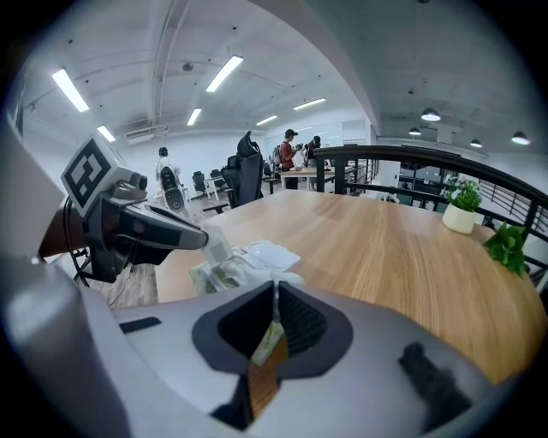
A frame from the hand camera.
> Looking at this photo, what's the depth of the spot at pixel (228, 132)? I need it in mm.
Depth: 5036 mm.
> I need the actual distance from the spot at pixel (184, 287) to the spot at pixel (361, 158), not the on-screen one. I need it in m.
It comes to 0.938 m.
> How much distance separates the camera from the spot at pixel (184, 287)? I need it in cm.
Roughly 21.3 cm.
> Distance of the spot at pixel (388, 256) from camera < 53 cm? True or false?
True
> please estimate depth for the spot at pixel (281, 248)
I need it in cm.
22.5 cm.
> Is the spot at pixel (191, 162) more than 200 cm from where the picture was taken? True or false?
True
